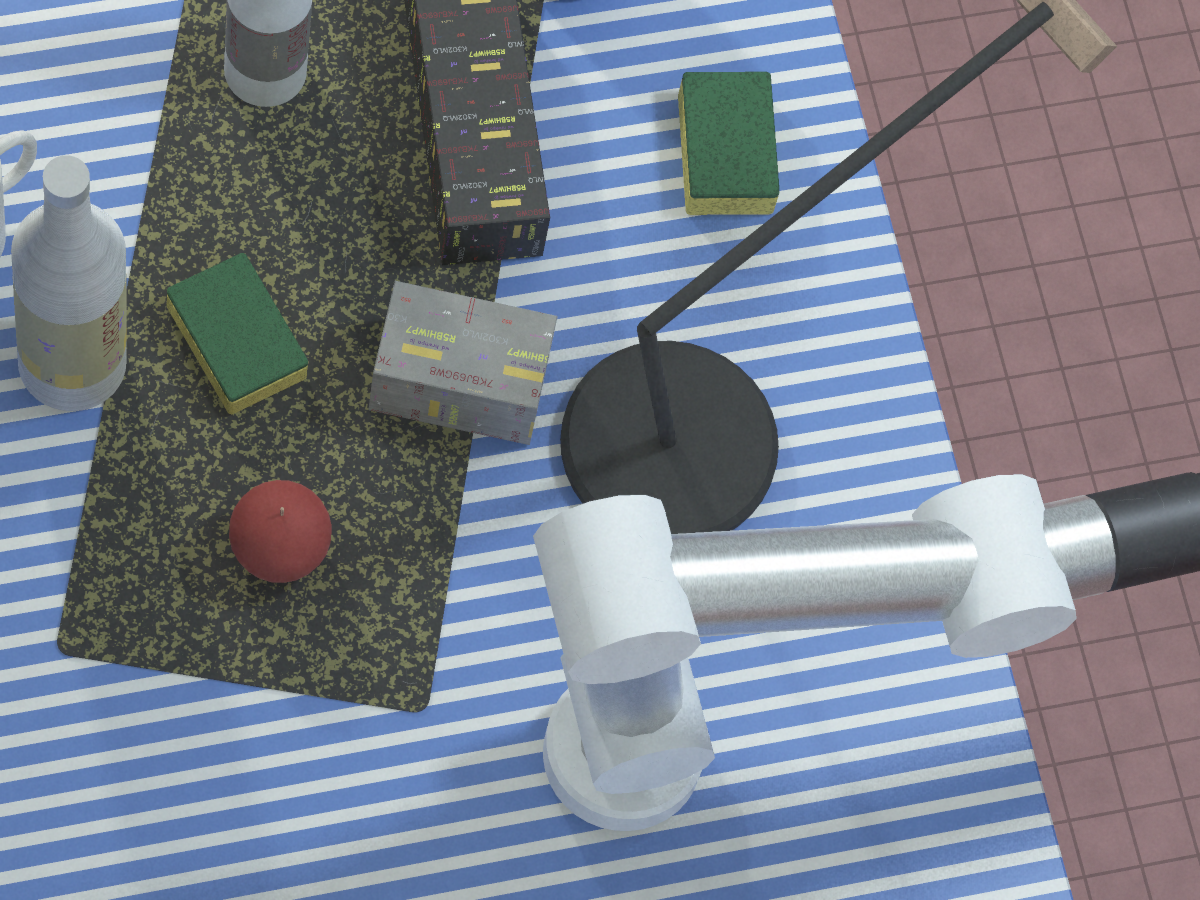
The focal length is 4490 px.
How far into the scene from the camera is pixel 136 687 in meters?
3.076

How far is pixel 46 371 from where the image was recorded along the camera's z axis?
121.61 inches

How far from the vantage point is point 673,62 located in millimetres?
3298

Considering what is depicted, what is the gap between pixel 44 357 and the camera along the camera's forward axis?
3068mm

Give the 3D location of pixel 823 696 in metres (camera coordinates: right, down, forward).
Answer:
(0.155, 0.171, 3.122)

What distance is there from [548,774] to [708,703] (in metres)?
0.127

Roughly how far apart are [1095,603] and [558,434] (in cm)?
95.3

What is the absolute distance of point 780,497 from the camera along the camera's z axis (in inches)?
125.00

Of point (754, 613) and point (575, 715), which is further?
point (575, 715)

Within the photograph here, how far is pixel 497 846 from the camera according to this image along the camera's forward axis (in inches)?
120.39

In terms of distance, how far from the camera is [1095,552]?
9.316 feet

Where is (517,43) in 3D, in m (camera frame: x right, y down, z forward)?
(-0.059, -0.291, 3.214)

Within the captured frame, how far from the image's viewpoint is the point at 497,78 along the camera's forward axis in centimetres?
320.2

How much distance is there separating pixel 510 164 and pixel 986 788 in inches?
21.74

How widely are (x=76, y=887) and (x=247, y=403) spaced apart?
0.368 m

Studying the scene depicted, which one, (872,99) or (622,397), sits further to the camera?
(872,99)

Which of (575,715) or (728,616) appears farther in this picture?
(575,715)
